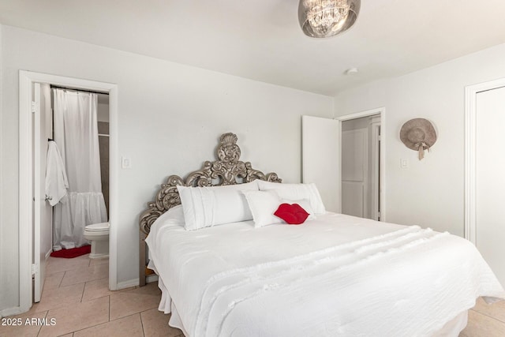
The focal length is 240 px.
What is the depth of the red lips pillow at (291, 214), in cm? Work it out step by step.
Opposite edges: (273, 213), (309, 213)
True size ≈ 34.5 cm
Size in the image = 309 - 273 = 36 px
Depth = focal length * true size / size in the image = 240 * 34.5 / 36 = 230.0 cm
